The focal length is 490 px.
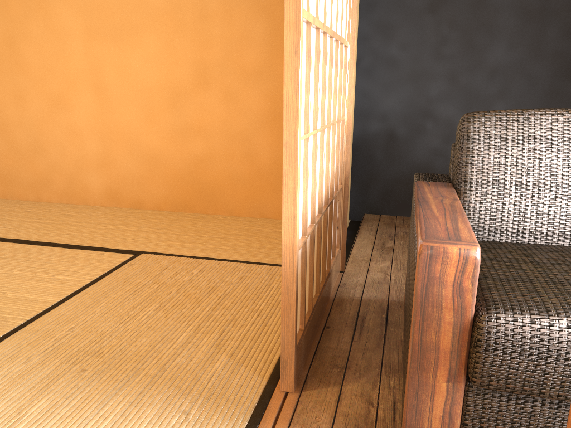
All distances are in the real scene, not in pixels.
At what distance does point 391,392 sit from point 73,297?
1.31m

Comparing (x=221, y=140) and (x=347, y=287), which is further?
(x=221, y=140)

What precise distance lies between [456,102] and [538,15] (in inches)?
24.8

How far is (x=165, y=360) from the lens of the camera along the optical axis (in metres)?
1.55

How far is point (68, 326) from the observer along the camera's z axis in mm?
1757

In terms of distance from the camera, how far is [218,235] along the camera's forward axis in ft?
9.31

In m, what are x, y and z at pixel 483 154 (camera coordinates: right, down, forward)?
(0.61, -0.22, 1.54)

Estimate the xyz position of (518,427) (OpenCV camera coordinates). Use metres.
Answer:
(0.50, 0.44, 1.06)

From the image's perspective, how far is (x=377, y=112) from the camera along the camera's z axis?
3.17m

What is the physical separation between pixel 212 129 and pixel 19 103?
56.0 inches

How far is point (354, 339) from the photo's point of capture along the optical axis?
1692mm

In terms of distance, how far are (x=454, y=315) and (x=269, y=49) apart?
2.30 m

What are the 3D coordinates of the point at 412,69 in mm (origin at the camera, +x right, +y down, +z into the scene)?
(786, -951, 3051)

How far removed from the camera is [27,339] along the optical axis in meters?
1.66

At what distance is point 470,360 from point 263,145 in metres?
2.26

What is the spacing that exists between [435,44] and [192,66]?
1487 mm

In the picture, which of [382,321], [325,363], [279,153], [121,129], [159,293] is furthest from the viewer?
[121,129]

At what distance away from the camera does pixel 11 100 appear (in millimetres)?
3428

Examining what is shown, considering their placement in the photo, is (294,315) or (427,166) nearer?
(294,315)

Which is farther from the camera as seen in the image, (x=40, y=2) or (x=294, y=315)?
(x=40, y=2)

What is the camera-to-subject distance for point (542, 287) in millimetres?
1091

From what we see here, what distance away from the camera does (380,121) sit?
318 centimetres

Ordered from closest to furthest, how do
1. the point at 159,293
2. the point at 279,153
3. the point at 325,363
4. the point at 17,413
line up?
1. the point at 17,413
2. the point at 325,363
3. the point at 159,293
4. the point at 279,153
